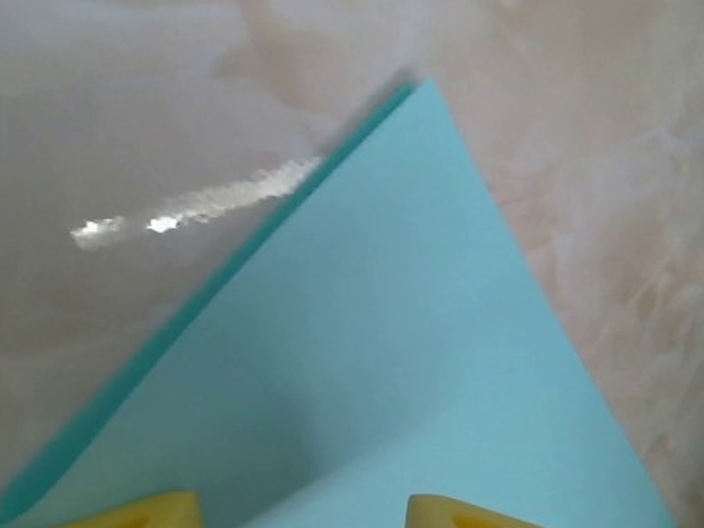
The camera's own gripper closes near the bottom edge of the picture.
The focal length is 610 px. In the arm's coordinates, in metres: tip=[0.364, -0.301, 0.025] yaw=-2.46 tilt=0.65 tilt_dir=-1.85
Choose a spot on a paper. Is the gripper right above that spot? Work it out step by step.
Paper: pixel (376, 356)
Where the gripper would land: (272, 499)
Offset right in the image ≈ 0.020 m
Offset up in the image ≈ 0.022 m
Image right, in the arm's axes = (cos(yaw), sin(yaw)) = (cos(-2.46), sin(-2.46)) = (-0.777, -0.630)
Image up, in the arm's axes = (-sin(yaw), cos(yaw)) = (0.630, -0.777)
Move = offset right × image right + offset up × image up = 0.020 × (-0.777, -0.630) + 0.022 × (0.630, -0.777) = (-0.002, -0.030) m
Goal = tip + move = (0.364, -0.301) + (-0.002, -0.030) = (0.362, -0.331) m
Distance to move = √((-0.002)² + (-0.030)²) = 0.030 m
Lined up (within 0.02 m)? 0.030 ≥ 0.02, so no
